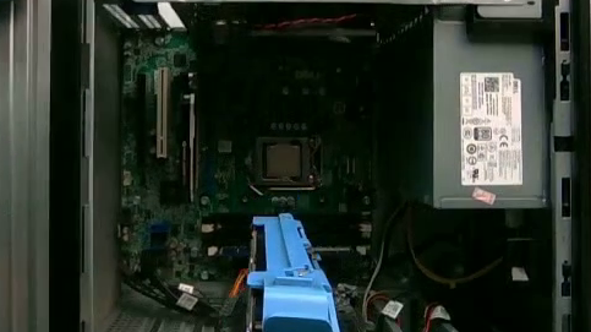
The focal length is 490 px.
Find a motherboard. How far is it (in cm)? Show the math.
Pixel: (242, 128)
Edges: (122, 154), (372, 158)
Size in the image = sqrt((372 - 122)**2 + (158 - 154)**2) = 250 px
Actual size ~ 24.3 cm
Distance = focal length * actual size / size in the image = 490 * 24.3 / 250 = 47.6 cm
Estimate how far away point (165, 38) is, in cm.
47.3
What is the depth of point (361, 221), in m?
0.466
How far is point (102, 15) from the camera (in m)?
0.367
